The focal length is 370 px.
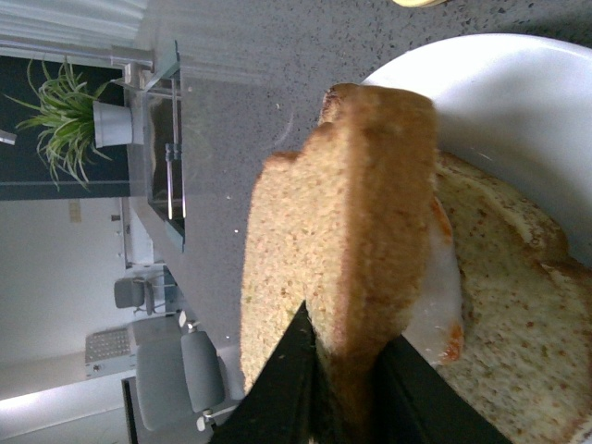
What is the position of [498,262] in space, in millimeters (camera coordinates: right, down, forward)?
(64, 11, 117)

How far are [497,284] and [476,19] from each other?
0.338ft

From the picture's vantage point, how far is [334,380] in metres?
0.072

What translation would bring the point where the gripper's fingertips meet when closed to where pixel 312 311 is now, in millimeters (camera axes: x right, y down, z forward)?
(-4, -3, -18)

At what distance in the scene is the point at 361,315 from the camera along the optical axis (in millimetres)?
71

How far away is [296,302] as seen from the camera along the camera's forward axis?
3.95 inches

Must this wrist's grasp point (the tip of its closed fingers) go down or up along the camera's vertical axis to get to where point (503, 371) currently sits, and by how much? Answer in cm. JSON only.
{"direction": "down", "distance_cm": 2.4}

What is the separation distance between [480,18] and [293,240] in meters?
0.117

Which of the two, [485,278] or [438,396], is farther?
[485,278]

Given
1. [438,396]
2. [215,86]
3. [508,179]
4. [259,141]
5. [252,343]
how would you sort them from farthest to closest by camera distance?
[215,86] → [259,141] → [252,343] → [508,179] → [438,396]

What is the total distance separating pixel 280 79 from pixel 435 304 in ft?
0.798

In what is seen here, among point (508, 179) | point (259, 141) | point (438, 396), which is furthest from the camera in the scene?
point (259, 141)

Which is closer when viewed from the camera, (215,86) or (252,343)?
(252,343)

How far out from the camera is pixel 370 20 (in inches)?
7.90

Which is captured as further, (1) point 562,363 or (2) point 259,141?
(2) point 259,141

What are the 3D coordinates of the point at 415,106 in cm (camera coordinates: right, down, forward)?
(2.3, -2.3, 7.0)

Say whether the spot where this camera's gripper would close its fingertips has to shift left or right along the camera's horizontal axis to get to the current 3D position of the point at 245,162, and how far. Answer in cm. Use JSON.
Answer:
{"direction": "left", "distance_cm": 6.3}

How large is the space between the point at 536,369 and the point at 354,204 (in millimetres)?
88

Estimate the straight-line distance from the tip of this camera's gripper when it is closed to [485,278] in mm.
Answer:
59

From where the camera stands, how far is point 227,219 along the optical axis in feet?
1.564

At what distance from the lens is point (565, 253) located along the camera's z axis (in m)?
0.109

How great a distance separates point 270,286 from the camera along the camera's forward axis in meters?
0.131

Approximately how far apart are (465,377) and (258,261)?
0.087 metres

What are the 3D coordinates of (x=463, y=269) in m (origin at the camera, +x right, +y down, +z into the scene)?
(0.058, 0.015, 0.127)

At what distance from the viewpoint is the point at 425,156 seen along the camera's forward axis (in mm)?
69

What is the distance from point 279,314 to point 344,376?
0.049 m

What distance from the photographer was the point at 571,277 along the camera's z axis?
0.330 ft
